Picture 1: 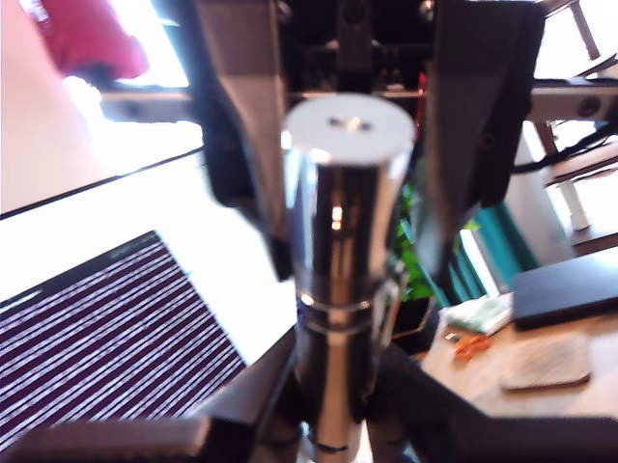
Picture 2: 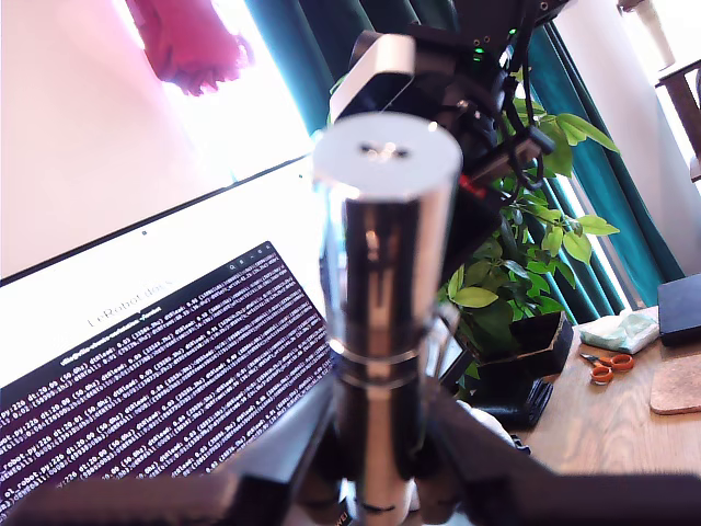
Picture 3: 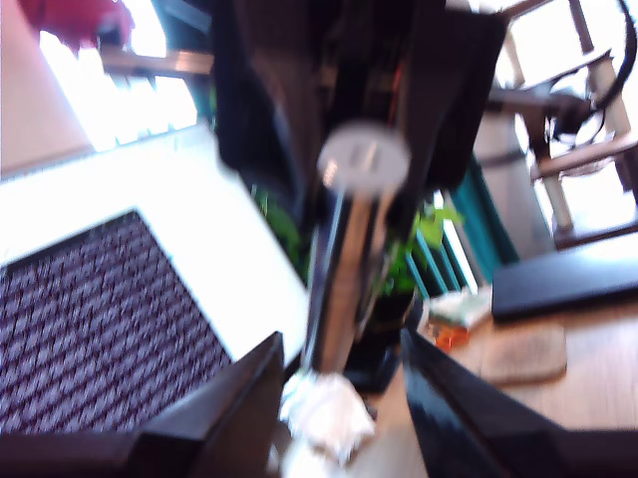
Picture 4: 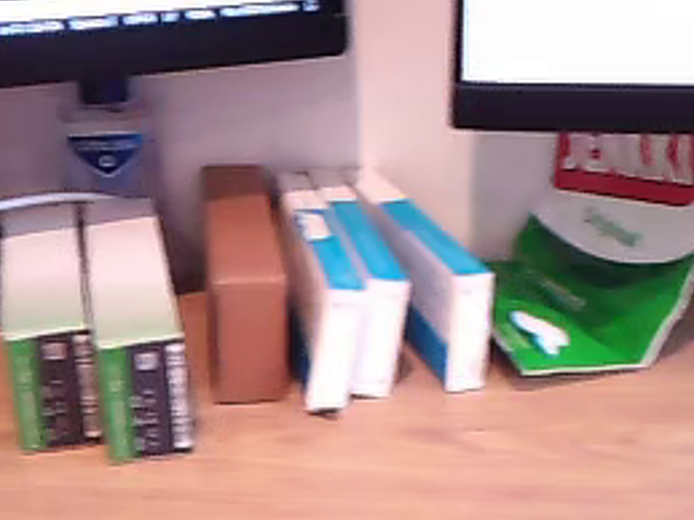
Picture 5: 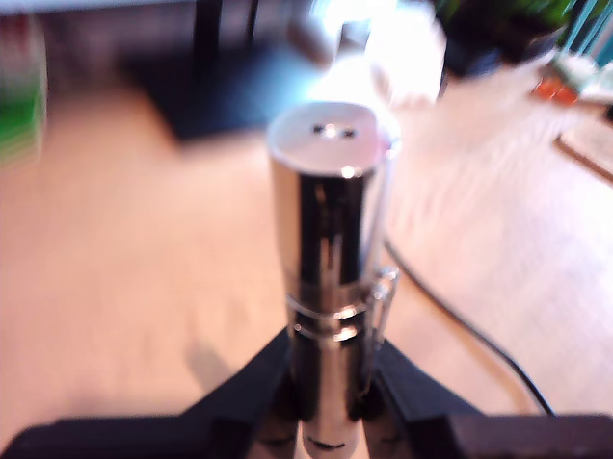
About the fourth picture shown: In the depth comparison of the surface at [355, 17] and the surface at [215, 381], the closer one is the surface at [215, 381].
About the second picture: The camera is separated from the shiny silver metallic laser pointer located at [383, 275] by 3 in.
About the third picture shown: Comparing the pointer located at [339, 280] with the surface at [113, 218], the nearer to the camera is the pointer located at [339, 280].
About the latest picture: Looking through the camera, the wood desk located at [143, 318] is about 11 in away.
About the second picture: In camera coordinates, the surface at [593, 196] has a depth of 85 in.
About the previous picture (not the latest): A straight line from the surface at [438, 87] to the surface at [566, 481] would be 9 in long.
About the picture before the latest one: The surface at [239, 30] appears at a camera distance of 20 in.
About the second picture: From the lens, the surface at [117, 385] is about 15 in away.
